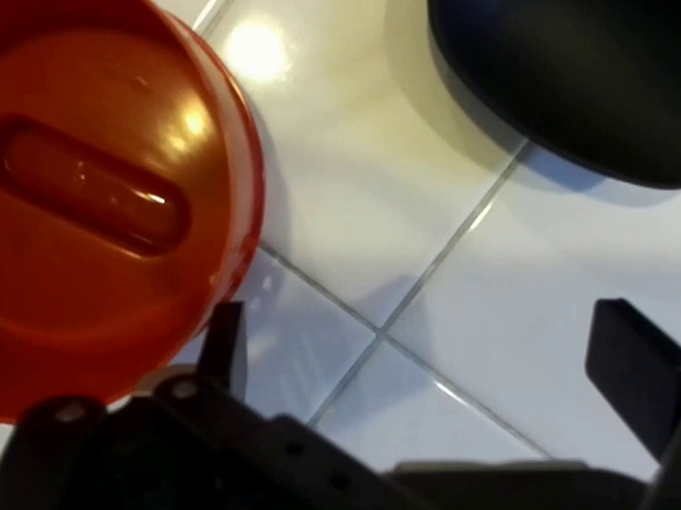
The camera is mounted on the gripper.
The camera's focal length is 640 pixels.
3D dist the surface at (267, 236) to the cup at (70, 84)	0.083 m
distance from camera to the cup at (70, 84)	0.204 m
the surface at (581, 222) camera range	0.228 m
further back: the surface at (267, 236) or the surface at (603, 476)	The surface at (267, 236)
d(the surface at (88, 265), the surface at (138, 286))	0.019 m
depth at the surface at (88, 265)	0.214 m
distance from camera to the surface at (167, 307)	0.215 m
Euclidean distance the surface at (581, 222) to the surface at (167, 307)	0.146 m
